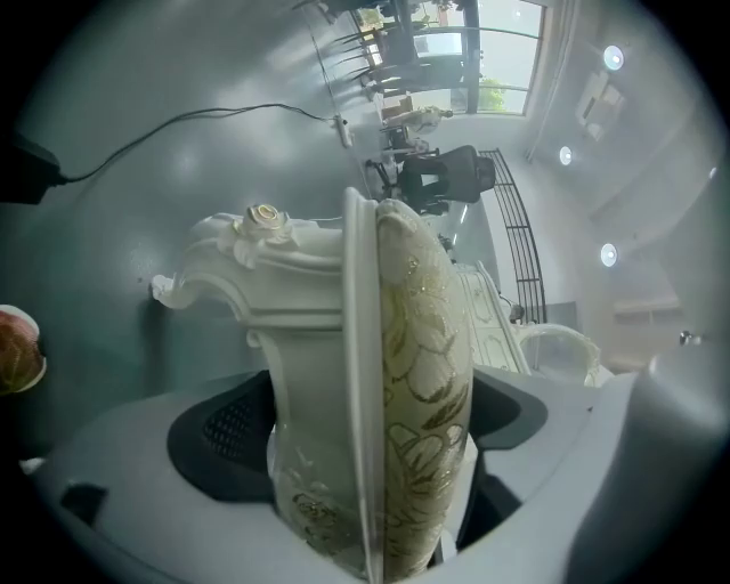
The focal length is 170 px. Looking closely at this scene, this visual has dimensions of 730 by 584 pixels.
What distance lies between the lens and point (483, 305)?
72.6 centimetres

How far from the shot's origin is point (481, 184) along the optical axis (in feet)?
4.02

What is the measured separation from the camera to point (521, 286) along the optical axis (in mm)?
3486

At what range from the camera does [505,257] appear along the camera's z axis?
11.936ft

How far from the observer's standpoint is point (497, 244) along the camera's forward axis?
3.72 metres

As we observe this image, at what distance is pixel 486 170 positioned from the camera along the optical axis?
113.2 cm

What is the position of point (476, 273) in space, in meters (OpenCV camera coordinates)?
(0.624, -0.102, 0.881)

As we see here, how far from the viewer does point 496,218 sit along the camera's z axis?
12.394 ft

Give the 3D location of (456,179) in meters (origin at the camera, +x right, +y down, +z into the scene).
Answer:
(0.818, -1.012, 1.296)

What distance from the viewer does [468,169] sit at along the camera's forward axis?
1.20 metres

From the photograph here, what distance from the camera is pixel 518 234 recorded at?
3.59m
